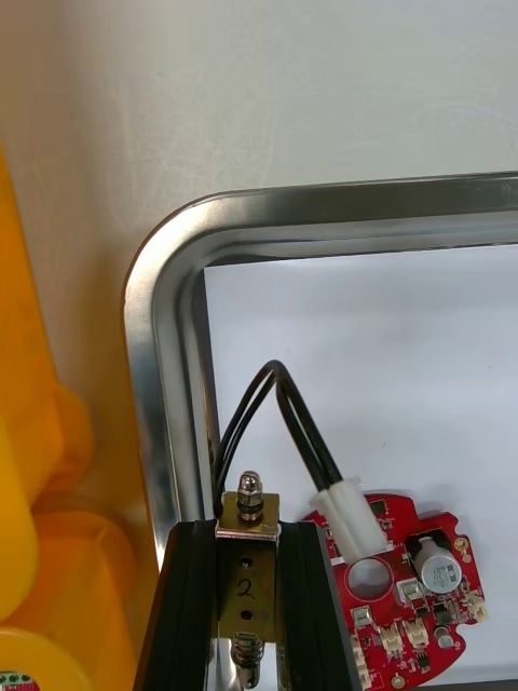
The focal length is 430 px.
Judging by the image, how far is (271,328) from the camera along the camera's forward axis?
166 mm

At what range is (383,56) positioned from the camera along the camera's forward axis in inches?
5.84

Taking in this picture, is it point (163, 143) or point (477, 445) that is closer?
point (163, 143)

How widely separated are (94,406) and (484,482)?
16.9cm

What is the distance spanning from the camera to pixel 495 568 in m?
0.192

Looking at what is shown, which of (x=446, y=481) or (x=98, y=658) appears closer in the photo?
(x=98, y=658)

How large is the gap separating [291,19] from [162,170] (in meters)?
0.068

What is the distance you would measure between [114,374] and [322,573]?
0.116 meters

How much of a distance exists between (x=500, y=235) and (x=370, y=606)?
0.164 meters

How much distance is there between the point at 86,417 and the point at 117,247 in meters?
0.071

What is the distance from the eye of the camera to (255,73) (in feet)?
0.489

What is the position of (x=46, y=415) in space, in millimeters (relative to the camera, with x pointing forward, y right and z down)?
(160, -76, 30)

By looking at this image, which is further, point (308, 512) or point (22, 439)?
point (308, 512)

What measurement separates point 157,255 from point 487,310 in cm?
12.8

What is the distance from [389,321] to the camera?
166mm

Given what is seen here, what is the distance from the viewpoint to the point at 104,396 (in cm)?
17.4

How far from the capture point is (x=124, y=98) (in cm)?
15.1

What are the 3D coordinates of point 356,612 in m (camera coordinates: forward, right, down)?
(0.184, 0.047, 0.122)

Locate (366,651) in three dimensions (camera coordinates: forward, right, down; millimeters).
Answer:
(183, 51, 139)

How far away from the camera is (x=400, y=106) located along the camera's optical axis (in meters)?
0.152

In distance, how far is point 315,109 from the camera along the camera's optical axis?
15.2 centimetres
